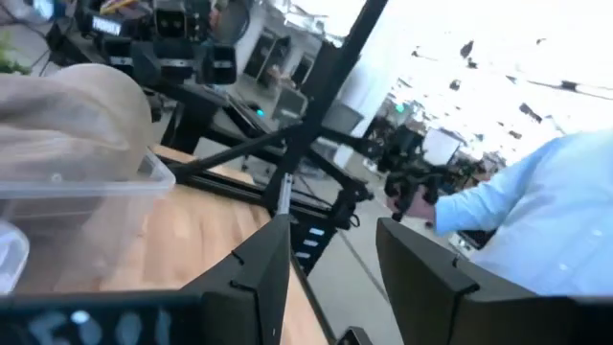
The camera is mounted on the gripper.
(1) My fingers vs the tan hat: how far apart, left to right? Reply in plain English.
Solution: The left-right offset of the tan hat with respect to the end effector is 10.0 inches to the left.
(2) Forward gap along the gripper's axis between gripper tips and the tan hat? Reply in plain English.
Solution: The forward distance from the fingertips along the gripper's axis to the tan hat is 8.8 inches.
